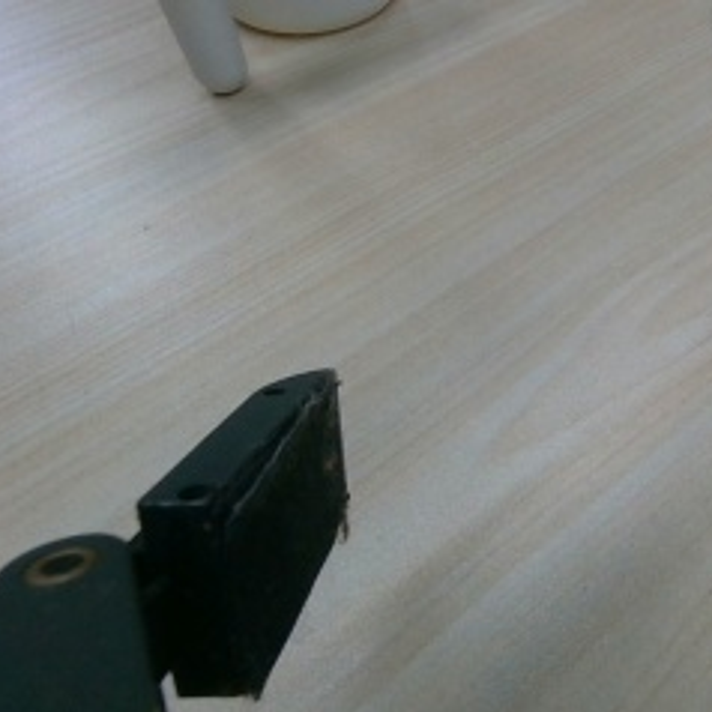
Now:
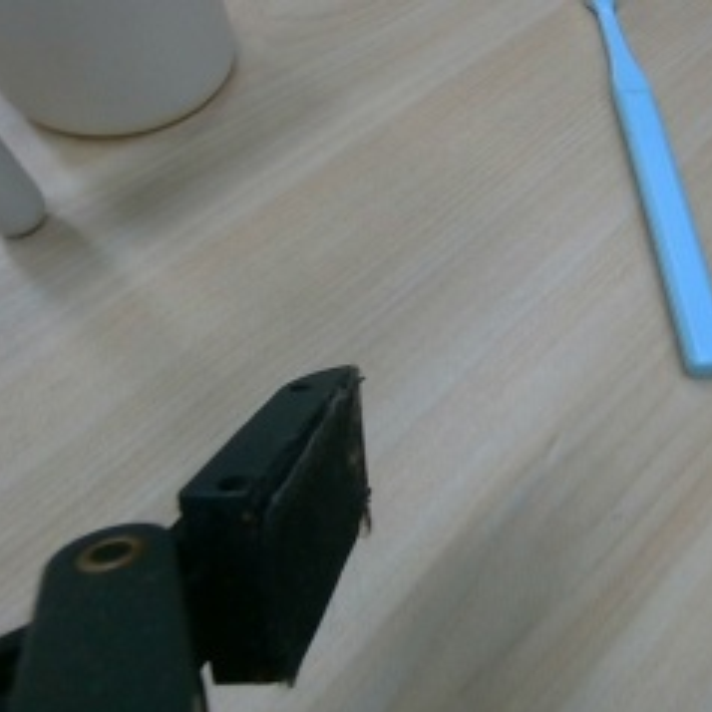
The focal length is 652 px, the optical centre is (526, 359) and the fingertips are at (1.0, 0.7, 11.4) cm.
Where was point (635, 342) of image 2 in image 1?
out of view
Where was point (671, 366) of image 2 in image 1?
out of view
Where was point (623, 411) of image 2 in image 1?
out of view
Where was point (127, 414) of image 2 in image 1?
[299, 211]
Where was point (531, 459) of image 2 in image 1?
[639, 264]
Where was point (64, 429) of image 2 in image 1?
[249, 218]
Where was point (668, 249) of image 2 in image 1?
out of view
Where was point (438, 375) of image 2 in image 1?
[559, 202]
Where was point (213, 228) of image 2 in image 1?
[376, 97]
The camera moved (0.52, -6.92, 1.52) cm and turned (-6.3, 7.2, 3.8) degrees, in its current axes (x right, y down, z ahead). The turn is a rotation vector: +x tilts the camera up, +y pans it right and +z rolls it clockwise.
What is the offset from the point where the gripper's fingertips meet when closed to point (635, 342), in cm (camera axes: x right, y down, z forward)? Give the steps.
Same point in image 1: out of view, so can't triangulate
Depth by eye ≈ 17.4 cm
Right of the camera = (x - centre x) × depth / focal length = (635 - 526) × 17.4 / 652 = 2.9 cm
Down from the camera = (y - centre y) × depth / focal length = (342 - 359) × 17.4 / 652 = -0.5 cm
Offset = (right, down, depth) - fingertips = (2.9, -0.5, 17.4) - (1.0, 0.7, 11.4) = (1.9, -1.2, 6.0) cm
If I closed now, would that point be between the fingertips? no
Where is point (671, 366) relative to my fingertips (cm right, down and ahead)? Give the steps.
Same point in image 1: out of view, so can't triangulate
Depth by eye ≈ 17.1 cm
Right of the camera = (x - centre x) × depth / focal length = (671 - 526) × 17.1 / 652 = 3.8 cm
Down from the camera = (y - centre y) × depth / focal length = (366 - 359) × 17.1 / 652 = 0.2 cm
Offset = (right, down, depth) - fingertips = (3.8, 0.2, 17.1) - (1.0, 0.7, 11.4) = (2.8, -0.5, 5.7) cm
If I closed now, would that point be between the fingertips? no
